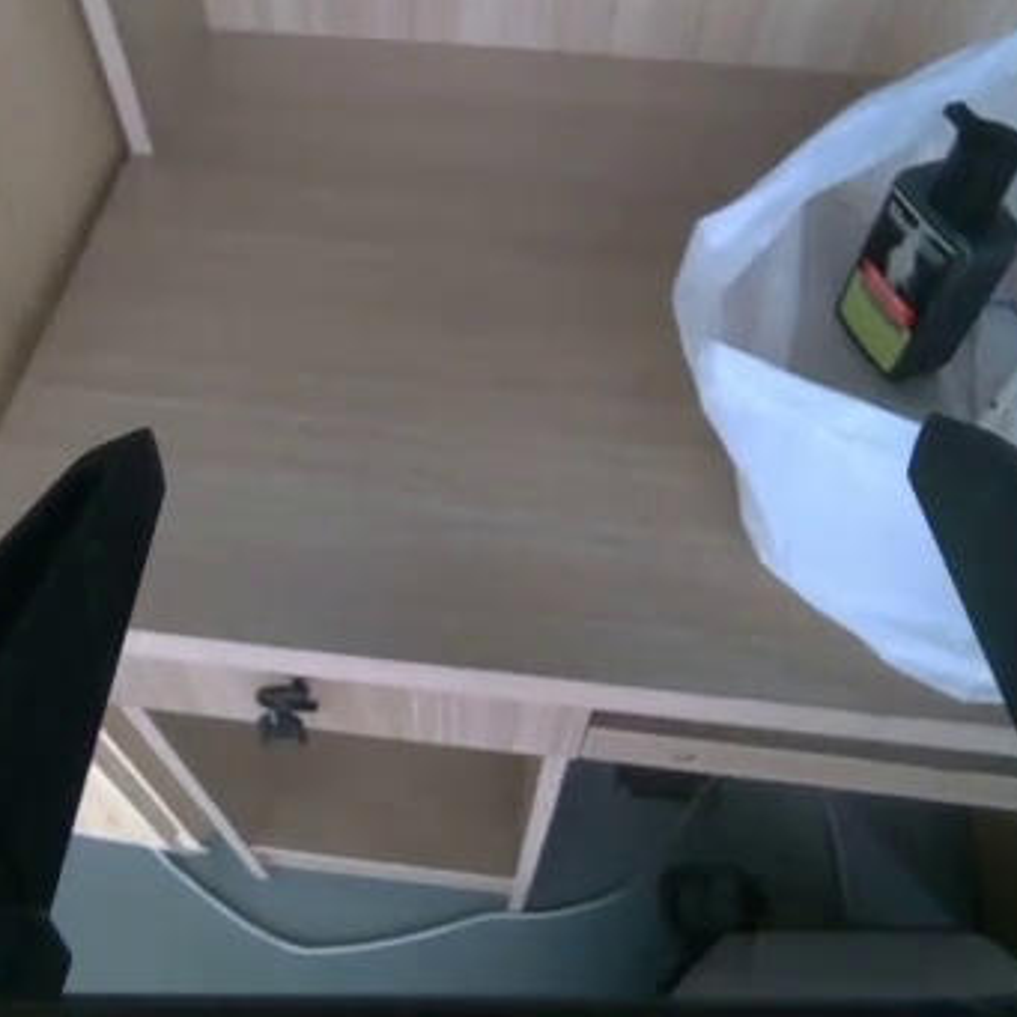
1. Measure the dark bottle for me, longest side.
5.1 in
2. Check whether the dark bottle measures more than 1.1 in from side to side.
yes
